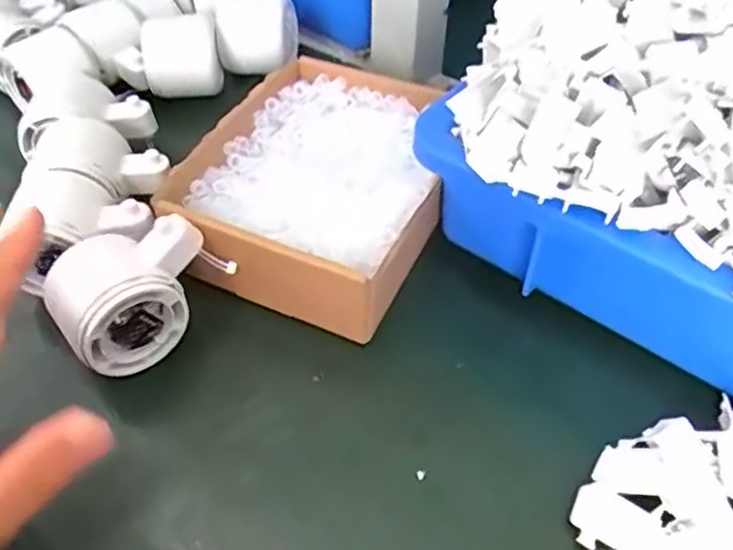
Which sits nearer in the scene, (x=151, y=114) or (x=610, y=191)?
(x=610, y=191)

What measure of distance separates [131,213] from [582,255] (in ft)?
0.769

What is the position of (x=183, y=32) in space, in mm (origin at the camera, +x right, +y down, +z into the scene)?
(-139, -184, 497)

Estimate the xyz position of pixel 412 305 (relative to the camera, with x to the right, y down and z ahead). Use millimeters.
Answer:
(26, 17, 373)

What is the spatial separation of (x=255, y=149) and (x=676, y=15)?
0.776 feet

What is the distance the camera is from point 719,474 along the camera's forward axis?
0.977 feet

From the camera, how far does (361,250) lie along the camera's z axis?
13.82 inches

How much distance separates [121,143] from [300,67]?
131 mm

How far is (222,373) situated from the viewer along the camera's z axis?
1.148 ft

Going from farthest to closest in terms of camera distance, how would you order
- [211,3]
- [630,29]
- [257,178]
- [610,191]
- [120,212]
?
1. [211,3]
2. [257,178]
3. [120,212]
4. [630,29]
5. [610,191]

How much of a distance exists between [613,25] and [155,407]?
11.76 inches

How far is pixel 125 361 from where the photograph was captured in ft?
1.084

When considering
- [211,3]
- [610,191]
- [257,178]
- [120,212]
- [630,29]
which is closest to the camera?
[610,191]

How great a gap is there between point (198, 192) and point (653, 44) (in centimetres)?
24.5

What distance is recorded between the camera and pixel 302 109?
43.4 cm

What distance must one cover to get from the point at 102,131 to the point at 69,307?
0.122 meters

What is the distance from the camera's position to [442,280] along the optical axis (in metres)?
0.386

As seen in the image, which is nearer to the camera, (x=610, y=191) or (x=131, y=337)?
(x=610, y=191)

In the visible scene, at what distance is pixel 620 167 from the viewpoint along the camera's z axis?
283 mm

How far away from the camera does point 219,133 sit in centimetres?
39.8

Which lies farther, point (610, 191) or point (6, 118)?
point (6, 118)

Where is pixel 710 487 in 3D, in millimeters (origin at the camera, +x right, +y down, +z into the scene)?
(147, 91, 292)

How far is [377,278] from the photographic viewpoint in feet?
1.069
